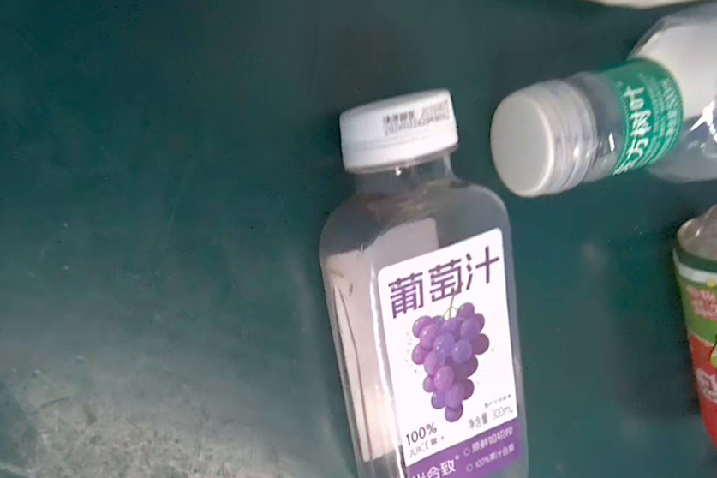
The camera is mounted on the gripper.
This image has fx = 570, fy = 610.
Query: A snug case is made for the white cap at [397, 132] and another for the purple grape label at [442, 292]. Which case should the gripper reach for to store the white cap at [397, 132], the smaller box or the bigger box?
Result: The smaller box
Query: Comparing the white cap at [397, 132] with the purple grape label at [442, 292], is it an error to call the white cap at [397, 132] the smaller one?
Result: No
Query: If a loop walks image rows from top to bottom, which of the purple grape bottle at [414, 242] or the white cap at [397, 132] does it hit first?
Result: The white cap
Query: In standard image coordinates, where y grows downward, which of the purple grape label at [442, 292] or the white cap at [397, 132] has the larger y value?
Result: The purple grape label
